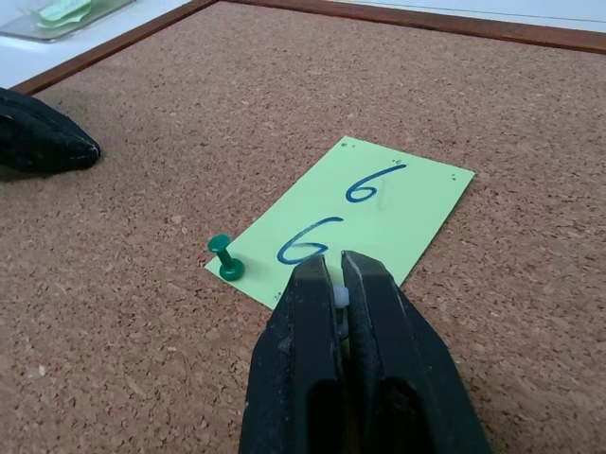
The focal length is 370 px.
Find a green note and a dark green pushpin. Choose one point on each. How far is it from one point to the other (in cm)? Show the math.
Green note: pixel (375, 200), depth ≈ 12.7 cm
Dark green pushpin: pixel (232, 269), depth ≈ 11.2 cm
Difference in the image plane ≈ 5.1 cm
Depth difference = 12.7 - 11.2 = 1.5 cm
Total distance = √(difference in the image plane² + depth difference²) = √(5.1² + 1.5²) = 5.3 cm
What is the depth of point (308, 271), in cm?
8.6
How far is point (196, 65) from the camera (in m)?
0.219
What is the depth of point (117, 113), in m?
0.192
